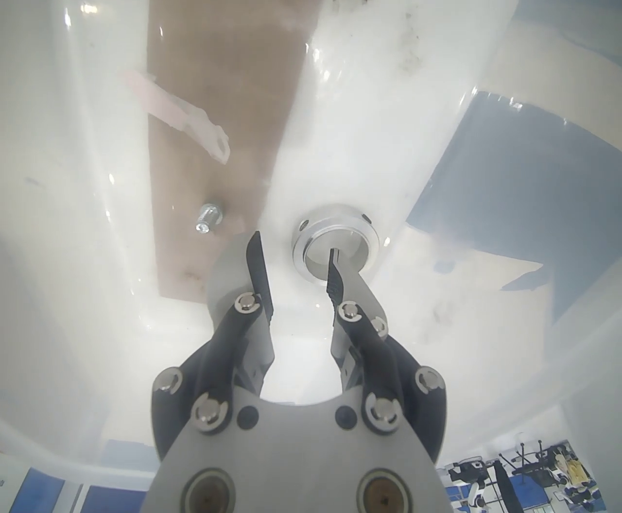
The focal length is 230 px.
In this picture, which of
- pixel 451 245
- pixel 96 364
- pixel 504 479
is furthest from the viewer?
pixel 504 479

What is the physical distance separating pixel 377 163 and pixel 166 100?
0.10 meters

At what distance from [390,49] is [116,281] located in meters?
0.21

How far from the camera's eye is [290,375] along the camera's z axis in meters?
0.24

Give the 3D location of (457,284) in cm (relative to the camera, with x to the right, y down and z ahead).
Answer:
(11.5, 2.2, 17.0)

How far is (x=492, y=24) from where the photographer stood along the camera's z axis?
83 mm

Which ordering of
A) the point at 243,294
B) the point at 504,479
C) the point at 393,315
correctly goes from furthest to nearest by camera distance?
the point at 504,479, the point at 393,315, the point at 243,294

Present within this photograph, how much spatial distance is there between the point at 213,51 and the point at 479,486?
17.330 ft

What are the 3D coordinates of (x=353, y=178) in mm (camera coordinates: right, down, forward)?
(27, -41, 122)

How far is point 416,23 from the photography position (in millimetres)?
85

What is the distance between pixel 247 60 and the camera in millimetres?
91

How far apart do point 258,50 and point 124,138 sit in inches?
2.96

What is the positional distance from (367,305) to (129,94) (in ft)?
0.45

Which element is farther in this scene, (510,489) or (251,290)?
(510,489)

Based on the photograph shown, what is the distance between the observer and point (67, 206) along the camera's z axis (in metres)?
0.13

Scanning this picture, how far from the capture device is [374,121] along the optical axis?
10.6 cm

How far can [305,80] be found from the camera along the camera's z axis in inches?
3.79

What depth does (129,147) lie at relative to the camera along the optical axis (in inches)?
4.32

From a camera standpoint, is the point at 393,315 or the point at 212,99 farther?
the point at 393,315

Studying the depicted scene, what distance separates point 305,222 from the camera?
0.14 meters

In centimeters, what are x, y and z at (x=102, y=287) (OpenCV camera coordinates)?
(-14.6, 2.3, 16.4)

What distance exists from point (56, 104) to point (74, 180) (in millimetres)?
38

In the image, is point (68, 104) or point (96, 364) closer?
point (68, 104)
